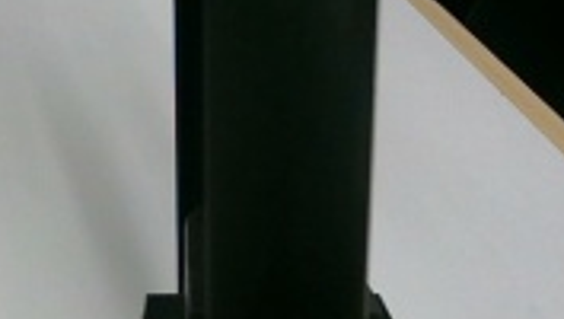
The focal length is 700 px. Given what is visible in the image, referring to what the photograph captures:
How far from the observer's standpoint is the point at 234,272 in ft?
0.182

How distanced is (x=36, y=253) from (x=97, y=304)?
2.7cm

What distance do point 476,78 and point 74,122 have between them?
316 millimetres

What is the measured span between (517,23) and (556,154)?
1.276m

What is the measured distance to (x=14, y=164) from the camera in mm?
247

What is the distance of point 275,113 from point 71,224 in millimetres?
200

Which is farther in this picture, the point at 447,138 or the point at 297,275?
the point at 447,138

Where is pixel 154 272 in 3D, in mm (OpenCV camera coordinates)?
(-44, 39, 236)

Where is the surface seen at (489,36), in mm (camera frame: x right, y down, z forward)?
(469, -278, 1691)

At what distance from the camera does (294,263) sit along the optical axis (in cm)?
5.5

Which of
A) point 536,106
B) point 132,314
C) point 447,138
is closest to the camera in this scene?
point 132,314

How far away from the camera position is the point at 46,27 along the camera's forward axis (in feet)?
1.076

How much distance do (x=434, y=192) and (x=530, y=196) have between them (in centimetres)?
7.3

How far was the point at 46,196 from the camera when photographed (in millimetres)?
242

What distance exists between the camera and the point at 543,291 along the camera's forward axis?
331 millimetres

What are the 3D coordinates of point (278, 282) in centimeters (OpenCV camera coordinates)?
(0.0, 1.0, 5.5)

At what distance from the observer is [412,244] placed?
12.49 inches

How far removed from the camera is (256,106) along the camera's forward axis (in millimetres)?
53

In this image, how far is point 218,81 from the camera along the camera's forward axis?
52 millimetres

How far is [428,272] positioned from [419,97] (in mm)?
164

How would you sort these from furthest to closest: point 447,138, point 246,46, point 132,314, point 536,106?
point 536,106, point 447,138, point 132,314, point 246,46

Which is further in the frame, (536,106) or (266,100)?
(536,106)
